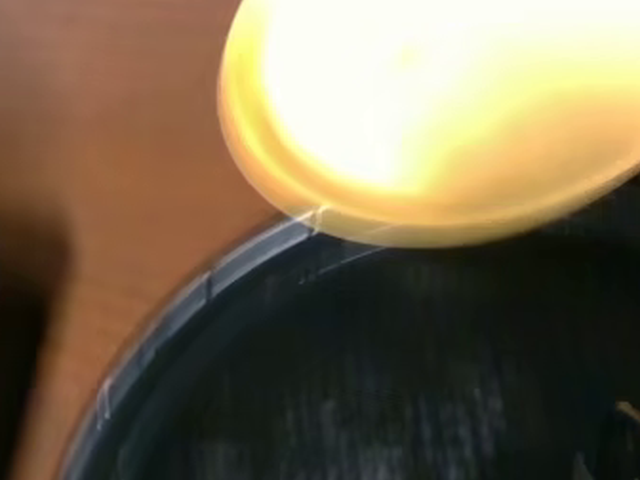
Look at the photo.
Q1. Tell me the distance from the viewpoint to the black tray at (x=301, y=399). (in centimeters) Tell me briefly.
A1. 24.4 centimeters or so.

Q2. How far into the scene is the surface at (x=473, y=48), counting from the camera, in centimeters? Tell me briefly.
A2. Around 25.3 centimeters.

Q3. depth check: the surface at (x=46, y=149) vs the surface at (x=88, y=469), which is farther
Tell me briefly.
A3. Looks like the surface at (x=46, y=149).

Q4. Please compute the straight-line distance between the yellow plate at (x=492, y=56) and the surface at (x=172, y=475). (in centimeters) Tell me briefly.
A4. ~21.5 centimeters

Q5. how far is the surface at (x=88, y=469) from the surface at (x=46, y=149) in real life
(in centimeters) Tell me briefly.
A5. roughly 17.5 centimeters

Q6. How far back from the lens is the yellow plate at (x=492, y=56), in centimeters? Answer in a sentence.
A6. It's about 25.0 centimeters away.

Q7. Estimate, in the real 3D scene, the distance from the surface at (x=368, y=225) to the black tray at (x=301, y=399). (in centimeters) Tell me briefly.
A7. Estimated: 7.4 centimeters.

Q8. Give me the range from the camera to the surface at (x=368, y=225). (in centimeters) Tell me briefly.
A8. Somewhere near 22.7 centimeters.

